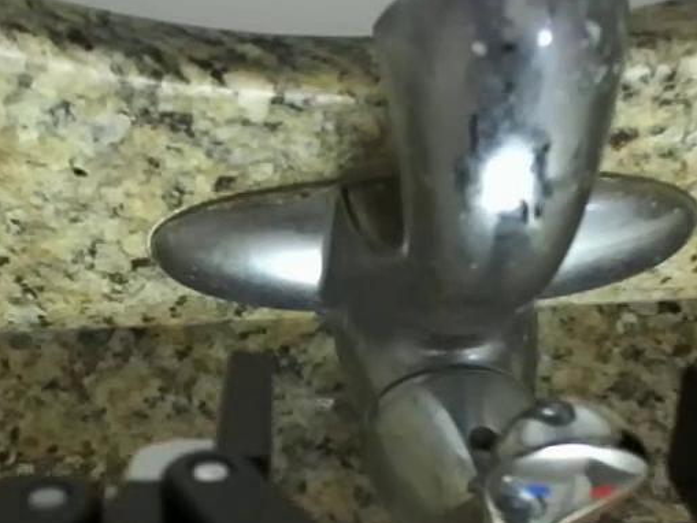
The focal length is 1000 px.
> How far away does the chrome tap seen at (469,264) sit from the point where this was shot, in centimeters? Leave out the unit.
19.0
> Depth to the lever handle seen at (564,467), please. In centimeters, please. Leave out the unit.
16.3
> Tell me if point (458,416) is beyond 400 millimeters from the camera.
Nope.
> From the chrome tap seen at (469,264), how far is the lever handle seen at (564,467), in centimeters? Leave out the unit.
4.4
